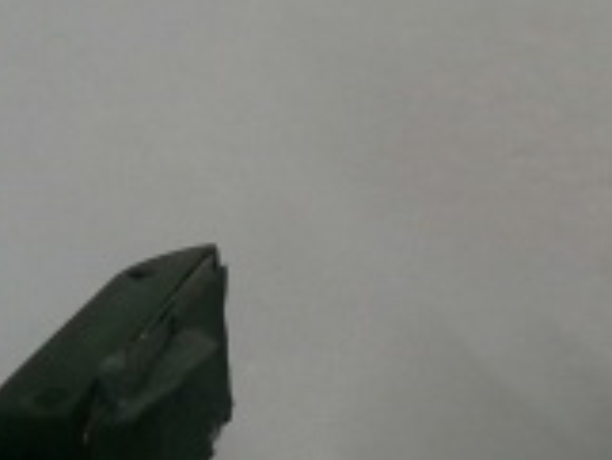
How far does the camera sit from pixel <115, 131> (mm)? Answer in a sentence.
Along the camera's viewing axis, pixel <115, 131> is 165 millimetres out.
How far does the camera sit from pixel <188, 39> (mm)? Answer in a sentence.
Along the camera's viewing axis, pixel <188, 39> is 172 millimetres out.
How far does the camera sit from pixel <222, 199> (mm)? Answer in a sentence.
Along the camera's viewing axis, pixel <222, 199> is 157 millimetres out.
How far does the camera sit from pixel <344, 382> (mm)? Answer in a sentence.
Along the camera's viewing axis, pixel <344, 382> is 141 millimetres out.
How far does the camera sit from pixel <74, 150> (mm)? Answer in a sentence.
Along the camera's viewing axis, pixel <74, 150> is 164 millimetres out.
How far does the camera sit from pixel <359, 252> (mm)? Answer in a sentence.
Along the camera's viewing axis, pixel <359, 252> is 150 millimetres out.
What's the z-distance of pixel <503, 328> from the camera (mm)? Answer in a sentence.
The distance from the camera to pixel <503, 328> is 141 millimetres.
